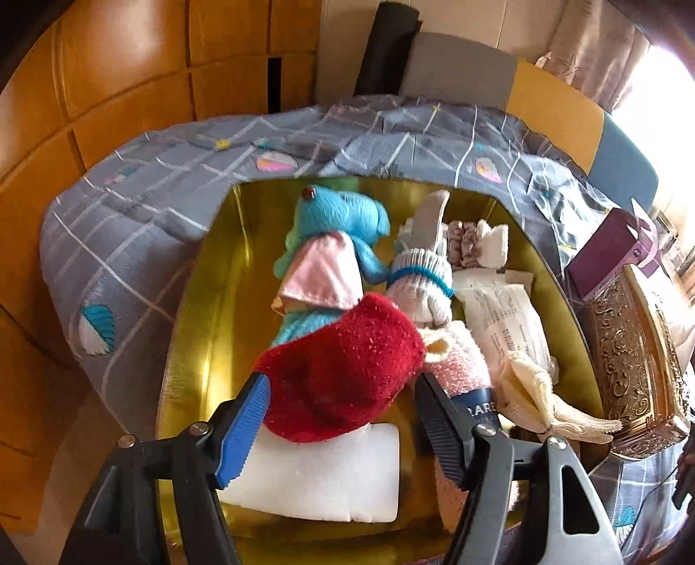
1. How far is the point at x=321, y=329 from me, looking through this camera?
It's 0.129 m away.
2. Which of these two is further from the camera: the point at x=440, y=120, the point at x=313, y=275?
The point at x=440, y=120, I'd say.
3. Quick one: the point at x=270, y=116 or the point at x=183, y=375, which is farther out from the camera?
The point at x=270, y=116 is deeper.
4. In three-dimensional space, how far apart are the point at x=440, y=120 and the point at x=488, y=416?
My estimate is 0.634 m.
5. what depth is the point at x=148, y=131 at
That's 0.464 m.
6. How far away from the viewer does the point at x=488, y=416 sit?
Depth: 0.114 m.
